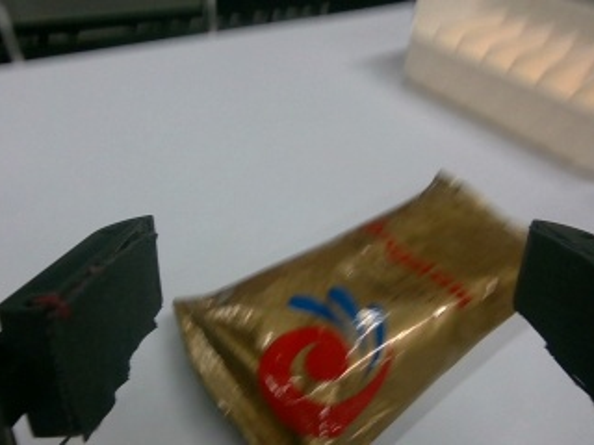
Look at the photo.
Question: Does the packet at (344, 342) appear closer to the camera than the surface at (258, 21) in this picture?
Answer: Yep.

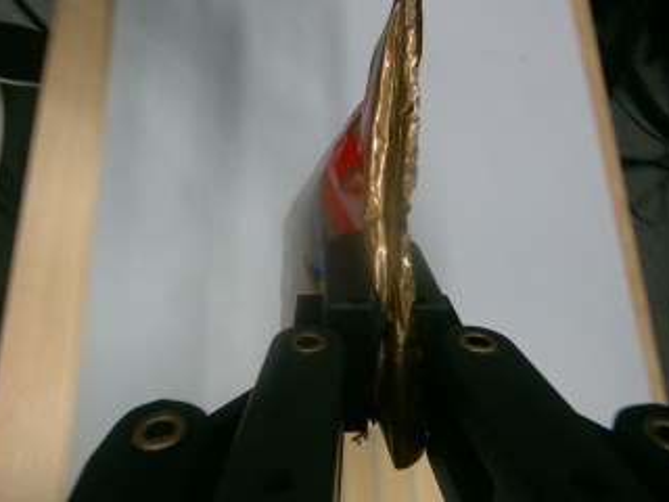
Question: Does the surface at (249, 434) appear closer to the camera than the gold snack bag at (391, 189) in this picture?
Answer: Yep.

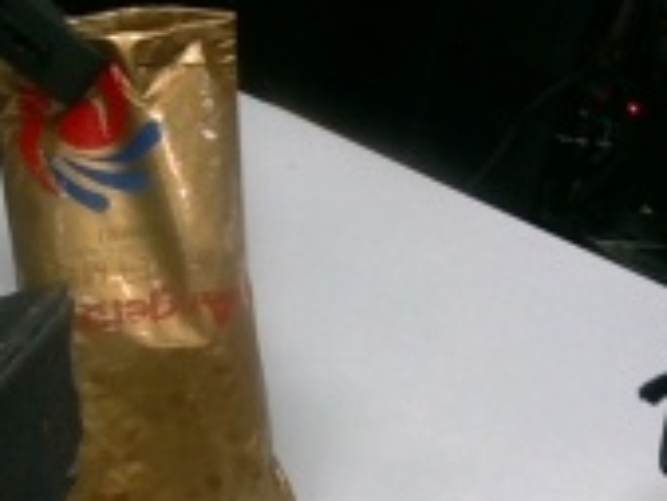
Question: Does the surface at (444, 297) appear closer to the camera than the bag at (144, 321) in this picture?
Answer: Nope.

